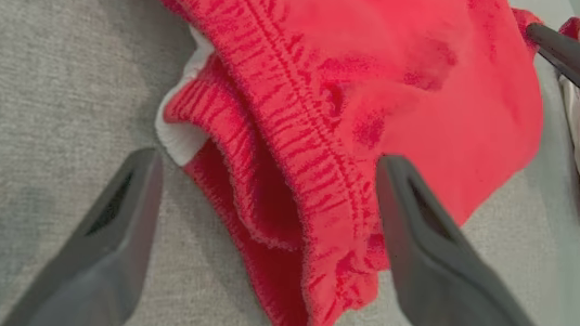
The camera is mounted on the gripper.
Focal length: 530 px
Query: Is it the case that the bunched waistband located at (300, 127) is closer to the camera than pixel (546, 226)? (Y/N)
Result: Y
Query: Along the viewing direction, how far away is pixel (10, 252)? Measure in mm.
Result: 112 mm
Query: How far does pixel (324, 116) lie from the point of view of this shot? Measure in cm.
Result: 13.6 cm
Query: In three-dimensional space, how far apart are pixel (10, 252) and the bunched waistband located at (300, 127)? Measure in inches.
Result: 2.9 in
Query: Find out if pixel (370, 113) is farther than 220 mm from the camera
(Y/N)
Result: N
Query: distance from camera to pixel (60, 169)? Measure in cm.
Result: 12.2 cm
